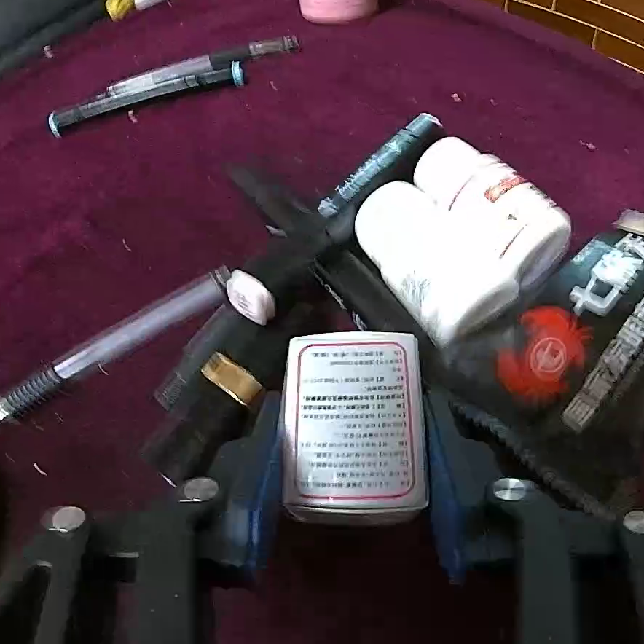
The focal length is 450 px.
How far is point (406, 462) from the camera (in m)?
0.09
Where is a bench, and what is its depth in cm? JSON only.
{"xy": [495, 77], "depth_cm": 25.5}
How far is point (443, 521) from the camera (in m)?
0.08
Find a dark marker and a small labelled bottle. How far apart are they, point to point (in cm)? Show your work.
Dark marker: pixel (387, 164), depth ~ 17.0 cm
Small labelled bottle: pixel (438, 268), depth ~ 13.7 cm
Gap in the image plane ~ 4.5 cm
Depth gap = 17.0 - 13.7 = 3.3 cm
Straight-line distance = sqrt(gap in the image plane**2 + depth gap**2) = sqrt(4.5**2 + 3.3**2) = 5.6 cm
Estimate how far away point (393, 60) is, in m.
0.27
